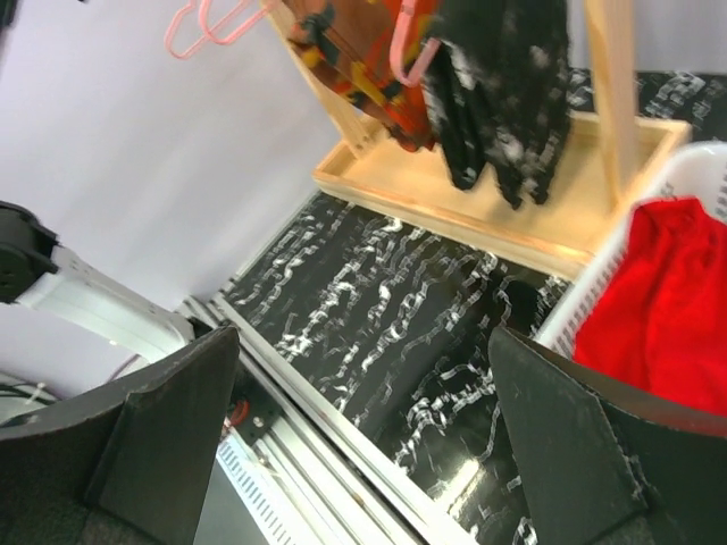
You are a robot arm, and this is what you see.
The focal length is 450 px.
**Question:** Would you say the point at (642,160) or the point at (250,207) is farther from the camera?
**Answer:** The point at (250,207).

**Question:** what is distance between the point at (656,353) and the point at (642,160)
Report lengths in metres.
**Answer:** 0.309 metres.

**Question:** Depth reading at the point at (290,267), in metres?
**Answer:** 0.826 metres.

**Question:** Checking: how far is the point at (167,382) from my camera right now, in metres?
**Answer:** 0.098 metres.

